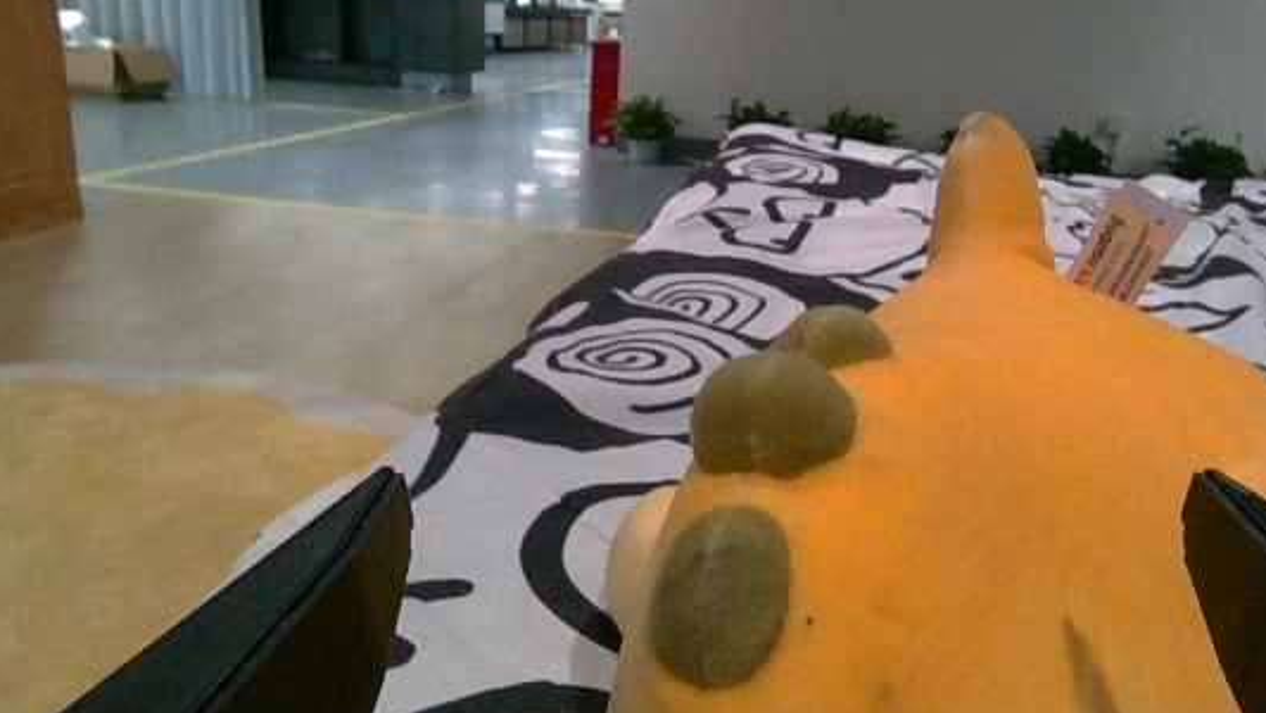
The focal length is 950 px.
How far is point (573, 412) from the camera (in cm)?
41.5
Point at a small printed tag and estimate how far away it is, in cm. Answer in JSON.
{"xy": [1136, 229], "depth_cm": 26.2}
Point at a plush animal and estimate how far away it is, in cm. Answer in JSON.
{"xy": [906, 609], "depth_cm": 12.3}
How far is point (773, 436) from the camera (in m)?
0.130
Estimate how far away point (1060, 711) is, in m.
0.123
